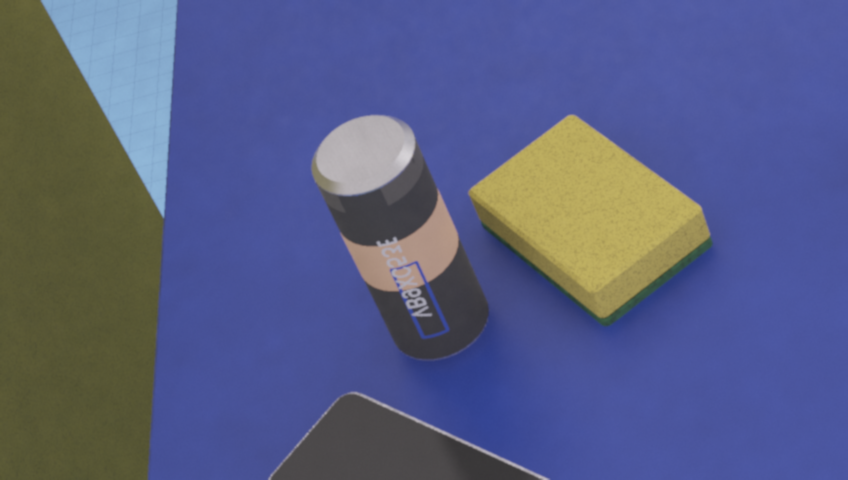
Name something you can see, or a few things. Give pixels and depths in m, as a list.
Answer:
- sponge (591, 219): 1.218 m

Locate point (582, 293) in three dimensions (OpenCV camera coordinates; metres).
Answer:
(0.080, 0.027, 1.199)

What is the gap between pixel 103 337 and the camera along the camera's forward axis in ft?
6.317

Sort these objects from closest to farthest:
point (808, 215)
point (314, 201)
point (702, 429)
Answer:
1. point (702, 429)
2. point (808, 215)
3. point (314, 201)

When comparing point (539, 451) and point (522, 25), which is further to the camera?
point (522, 25)

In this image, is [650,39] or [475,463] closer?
[475,463]

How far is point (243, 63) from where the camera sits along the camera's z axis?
4.732ft

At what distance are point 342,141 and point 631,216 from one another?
0.522 feet

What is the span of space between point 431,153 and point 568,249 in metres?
0.153

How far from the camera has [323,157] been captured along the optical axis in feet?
3.784

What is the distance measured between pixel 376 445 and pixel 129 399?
2.604ft

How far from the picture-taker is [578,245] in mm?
1208

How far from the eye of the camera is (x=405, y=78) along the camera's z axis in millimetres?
1386

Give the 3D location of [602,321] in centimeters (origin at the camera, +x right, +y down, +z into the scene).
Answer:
(9.0, 4.1, 120.2)

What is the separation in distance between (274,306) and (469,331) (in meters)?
0.129

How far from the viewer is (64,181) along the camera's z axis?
1925 mm

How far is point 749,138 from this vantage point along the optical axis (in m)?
1.265

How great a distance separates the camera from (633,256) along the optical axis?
1.191 metres
